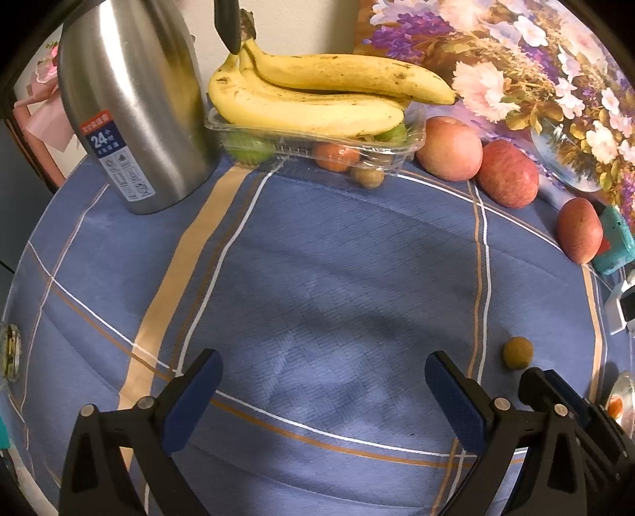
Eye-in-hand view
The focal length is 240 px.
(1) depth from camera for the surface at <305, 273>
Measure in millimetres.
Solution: 164 mm
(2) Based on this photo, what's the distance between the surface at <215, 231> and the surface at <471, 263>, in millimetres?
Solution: 206 mm
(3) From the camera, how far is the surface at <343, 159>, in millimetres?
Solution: 177 mm
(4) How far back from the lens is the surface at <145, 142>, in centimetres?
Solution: 12.8 cm
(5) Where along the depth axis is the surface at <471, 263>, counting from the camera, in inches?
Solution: 6.7 in
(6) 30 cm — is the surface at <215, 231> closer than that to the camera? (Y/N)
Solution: Y
